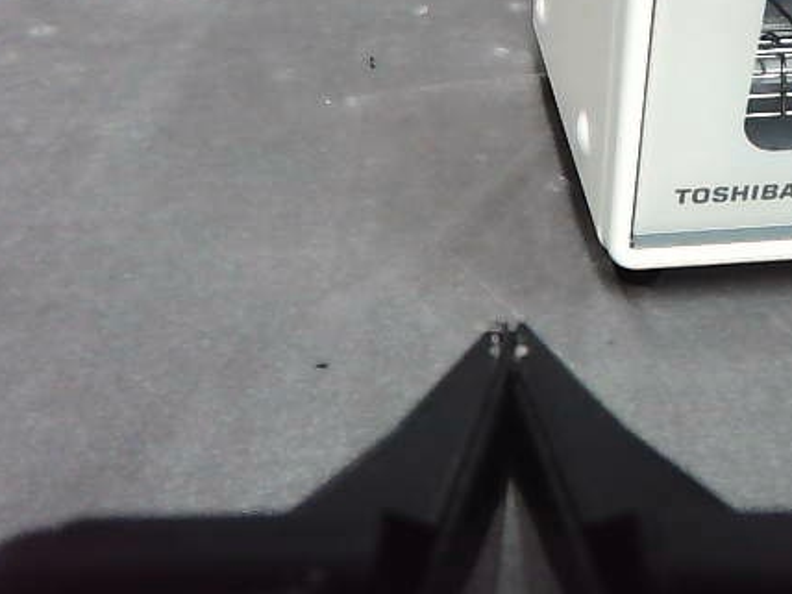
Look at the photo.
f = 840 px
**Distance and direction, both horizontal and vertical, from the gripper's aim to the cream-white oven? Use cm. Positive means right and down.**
5.8, -2.7

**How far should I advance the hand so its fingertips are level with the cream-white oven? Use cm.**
13.7

